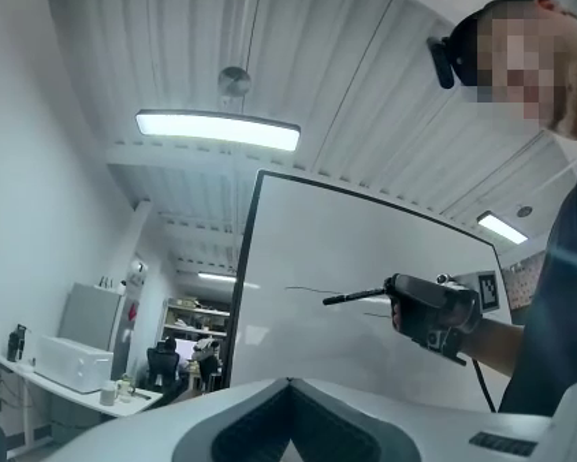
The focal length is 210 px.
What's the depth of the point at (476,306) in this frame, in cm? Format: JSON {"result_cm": 21.6}
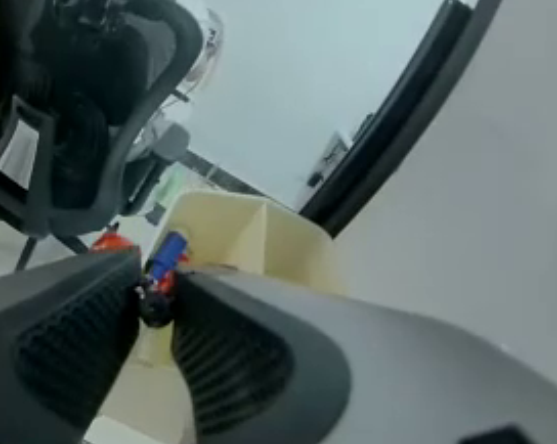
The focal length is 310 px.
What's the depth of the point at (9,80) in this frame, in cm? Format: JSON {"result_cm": 47.7}
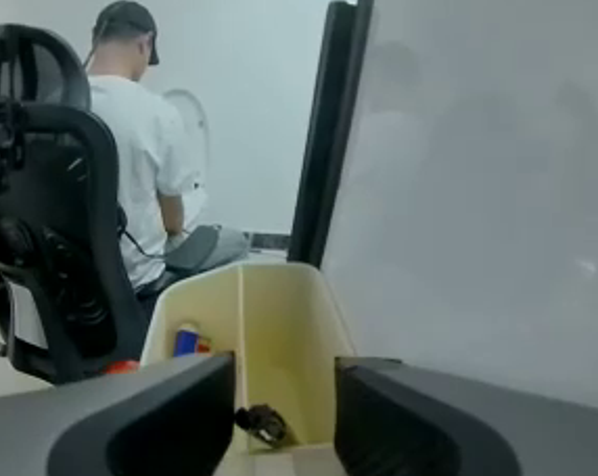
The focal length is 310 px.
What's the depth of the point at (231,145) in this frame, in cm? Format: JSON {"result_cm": 182.7}
